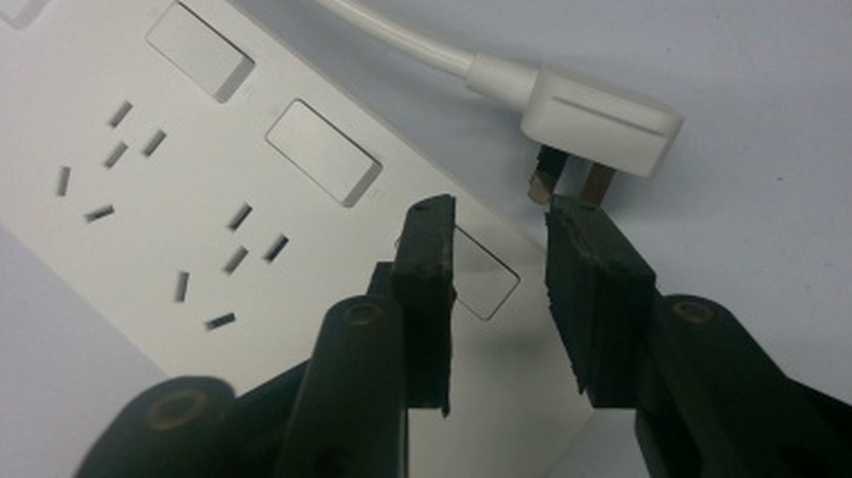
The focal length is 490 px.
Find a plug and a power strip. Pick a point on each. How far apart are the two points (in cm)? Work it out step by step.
Plug: at (591, 118), depth ≈ 11.1 cm
Power strip: at (206, 188), depth ≈ 12.6 cm
Offset in the image plane ≈ 9.6 cm
Depth offset = 12.6 - 11.1 = 1.5 cm
Straight-line distance = √(offset in the image plane² + depth offset²) = √(9.6² + 1.5²) = 9.7 cm
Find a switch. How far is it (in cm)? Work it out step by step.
Position in the image: (185, 39)
Edge pixels: (184, 70), (216, 32)
Size in the image = √((216 - 184)² + (70 - 32)²) = 50 px
Real size ≈ 1.3 cm
Depth = focal length × real size / size in the image = 490 × 1.3 / 50 = 12.7 cm
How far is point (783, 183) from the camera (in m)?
0.141
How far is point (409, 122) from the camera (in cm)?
14.8
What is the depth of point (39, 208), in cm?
12.9
